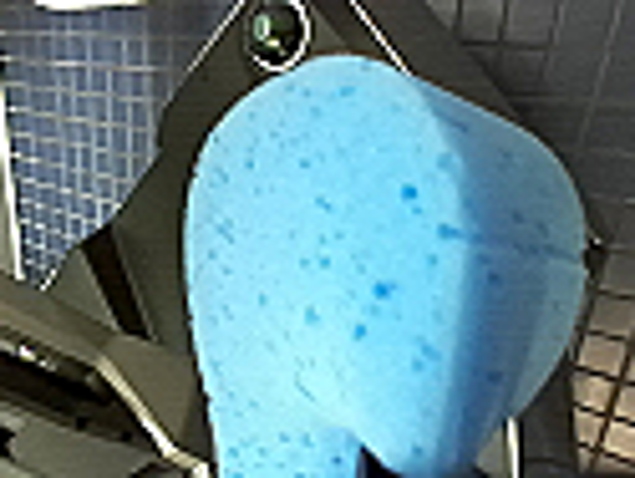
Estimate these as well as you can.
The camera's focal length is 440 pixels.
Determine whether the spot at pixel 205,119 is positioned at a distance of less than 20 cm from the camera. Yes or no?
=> No.
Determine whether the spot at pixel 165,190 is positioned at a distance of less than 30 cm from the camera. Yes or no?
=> No.
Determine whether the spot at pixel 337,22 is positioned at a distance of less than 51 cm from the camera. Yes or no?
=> Yes.
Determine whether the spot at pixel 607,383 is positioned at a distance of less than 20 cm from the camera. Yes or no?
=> No.
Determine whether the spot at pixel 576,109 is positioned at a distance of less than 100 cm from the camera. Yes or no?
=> Yes.
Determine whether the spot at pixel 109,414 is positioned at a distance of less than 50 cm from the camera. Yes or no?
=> Yes.
